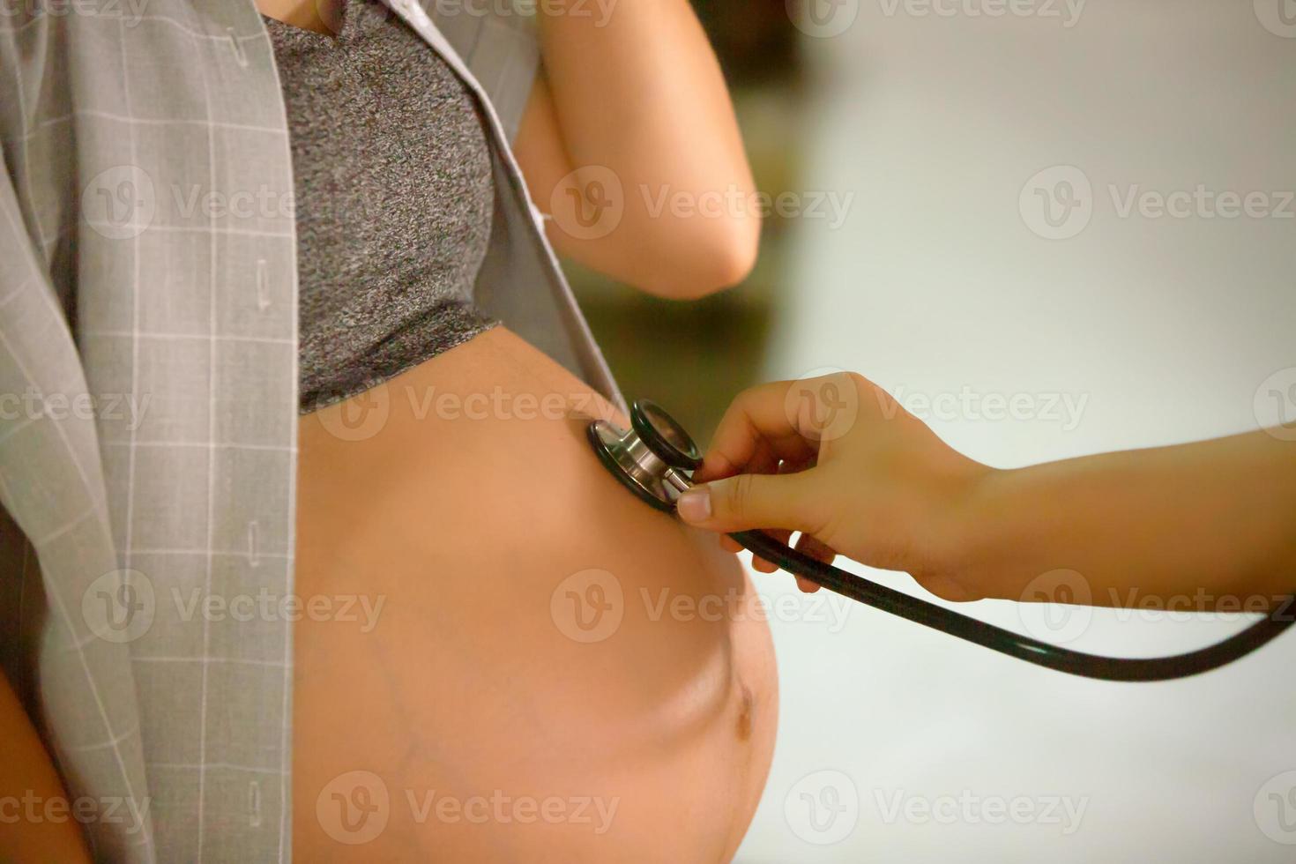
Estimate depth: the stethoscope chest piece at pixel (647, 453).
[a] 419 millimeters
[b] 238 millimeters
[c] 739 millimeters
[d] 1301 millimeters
[a]
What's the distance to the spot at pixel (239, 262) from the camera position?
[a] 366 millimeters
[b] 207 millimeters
[a]
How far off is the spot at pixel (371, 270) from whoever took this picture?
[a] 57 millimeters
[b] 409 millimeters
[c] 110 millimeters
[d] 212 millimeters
[b]
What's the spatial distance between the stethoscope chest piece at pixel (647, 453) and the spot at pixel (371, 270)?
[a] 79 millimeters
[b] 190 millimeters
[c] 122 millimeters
[c]
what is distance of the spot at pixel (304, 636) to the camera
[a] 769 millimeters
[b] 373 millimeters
[b]
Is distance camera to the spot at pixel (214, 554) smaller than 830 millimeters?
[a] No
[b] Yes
[b]
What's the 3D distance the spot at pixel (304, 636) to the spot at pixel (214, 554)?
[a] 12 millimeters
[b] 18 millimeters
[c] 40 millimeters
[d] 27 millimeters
[c]
